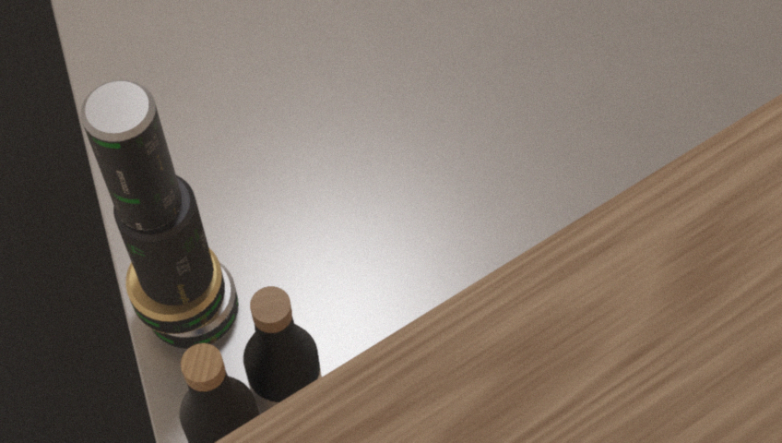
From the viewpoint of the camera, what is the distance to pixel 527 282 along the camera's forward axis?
2.146ft

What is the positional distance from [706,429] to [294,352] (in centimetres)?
42.3

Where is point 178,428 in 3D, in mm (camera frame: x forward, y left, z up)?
(1121, 188, -183)

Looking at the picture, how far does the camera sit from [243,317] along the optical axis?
1.175m

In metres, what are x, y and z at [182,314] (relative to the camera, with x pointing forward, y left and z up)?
(1.100, 0.182, -0.081)

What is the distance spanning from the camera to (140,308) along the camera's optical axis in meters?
1.105

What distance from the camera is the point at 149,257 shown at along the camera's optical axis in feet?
3.362

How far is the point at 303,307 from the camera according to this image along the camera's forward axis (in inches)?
46.44

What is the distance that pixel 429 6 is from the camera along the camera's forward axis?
1.358 metres

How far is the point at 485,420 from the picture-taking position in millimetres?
617

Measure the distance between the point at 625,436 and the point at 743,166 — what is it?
0.173 m

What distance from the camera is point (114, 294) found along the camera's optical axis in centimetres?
211.3

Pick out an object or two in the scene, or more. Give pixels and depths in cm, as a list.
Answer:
- can (132,153): 90.4 cm

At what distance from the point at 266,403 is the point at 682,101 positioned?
553 millimetres

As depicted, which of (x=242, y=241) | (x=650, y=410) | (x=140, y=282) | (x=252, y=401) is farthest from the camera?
(x=242, y=241)

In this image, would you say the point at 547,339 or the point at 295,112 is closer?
the point at 547,339

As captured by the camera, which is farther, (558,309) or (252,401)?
(252,401)

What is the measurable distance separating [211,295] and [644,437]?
573 millimetres
